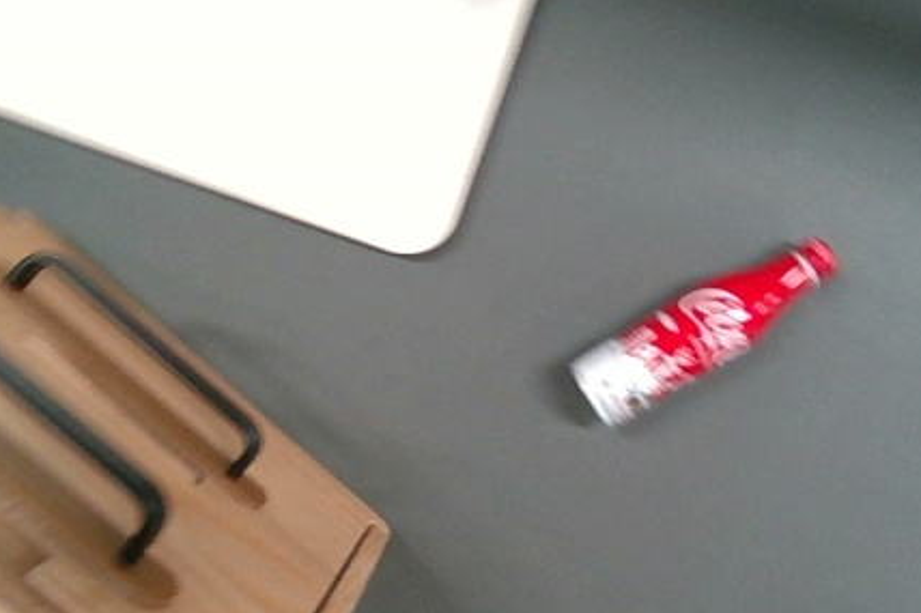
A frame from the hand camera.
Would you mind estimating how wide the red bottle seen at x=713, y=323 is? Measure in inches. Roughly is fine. The physical width of the red bottle seen at x=713, y=323 comes out to 2 inches.
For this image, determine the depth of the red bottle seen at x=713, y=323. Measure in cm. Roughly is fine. Looking through the camera, the red bottle seen at x=713, y=323 is about 55 centimeters away.
